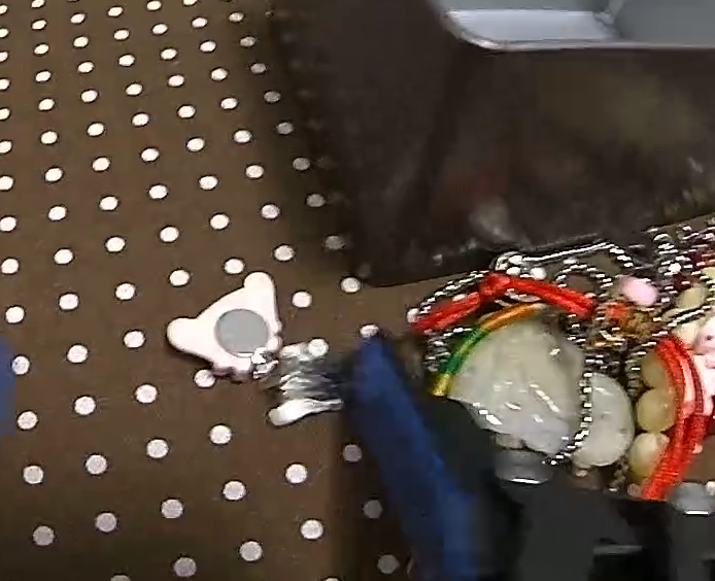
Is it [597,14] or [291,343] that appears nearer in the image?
[291,343]

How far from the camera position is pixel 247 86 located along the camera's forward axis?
164 millimetres

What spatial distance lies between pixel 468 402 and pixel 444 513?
43 mm

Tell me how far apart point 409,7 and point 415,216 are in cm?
4.0

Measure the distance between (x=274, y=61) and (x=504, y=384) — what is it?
0.357ft

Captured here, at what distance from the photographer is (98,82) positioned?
0.153 meters

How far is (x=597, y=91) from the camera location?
10.5cm

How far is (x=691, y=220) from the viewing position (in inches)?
7.12

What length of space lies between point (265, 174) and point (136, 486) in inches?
3.13

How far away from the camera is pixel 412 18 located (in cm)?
9.7

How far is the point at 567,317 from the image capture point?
133 mm

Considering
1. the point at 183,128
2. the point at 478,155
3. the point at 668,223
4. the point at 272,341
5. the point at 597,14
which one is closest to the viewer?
the point at 478,155

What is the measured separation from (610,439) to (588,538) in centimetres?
5.7

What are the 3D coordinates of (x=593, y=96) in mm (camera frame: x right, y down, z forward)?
(44, -32, 106)

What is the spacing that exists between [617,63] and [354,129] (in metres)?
0.057

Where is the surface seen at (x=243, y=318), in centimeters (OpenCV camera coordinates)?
(-2.3, 0.6, 13.0)

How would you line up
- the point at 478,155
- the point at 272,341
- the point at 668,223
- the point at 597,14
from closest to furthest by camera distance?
the point at 478,155
the point at 272,341
the point at 668,223
the point at 597,14

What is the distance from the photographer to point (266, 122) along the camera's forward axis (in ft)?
0.522

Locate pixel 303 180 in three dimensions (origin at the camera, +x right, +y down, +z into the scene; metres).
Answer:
(-0.013, -0.026, 0.152)

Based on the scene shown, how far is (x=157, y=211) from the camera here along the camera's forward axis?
0.138m

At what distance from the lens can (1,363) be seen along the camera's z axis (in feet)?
0.321

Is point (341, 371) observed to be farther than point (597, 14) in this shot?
No
